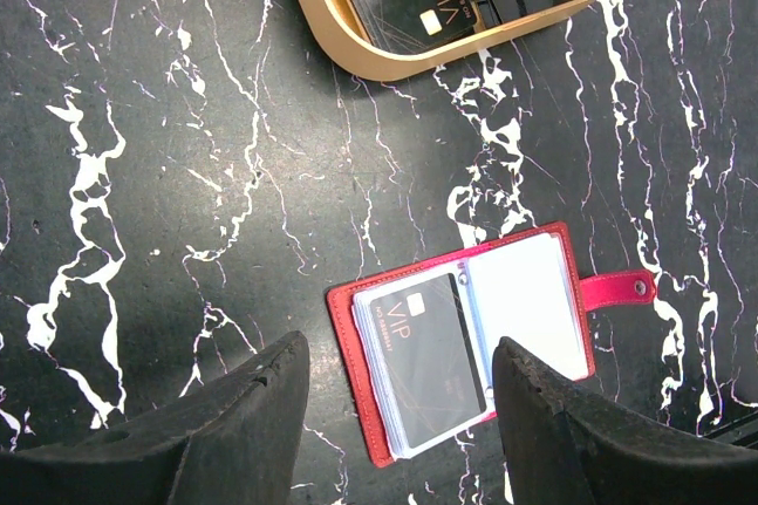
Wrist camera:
I need to move sideways to line up with the tan tray seen at (x=366, y=61), and the move is 18 millimeters to the left.
I need to move sideways to line up with the dark VIP credit card seen at (x=410, y=26), and the move is 4 millimeters to the right.
Counting only the direction the gripper points, the tan tray seen at (x=366, y=61) is ahead of the jaw tips by 158 millimeters.
Moving straight along its axis, the tool tip reaches the level of the dark VIP credit card seen at (x=410, y=26) after 186 millimeters.
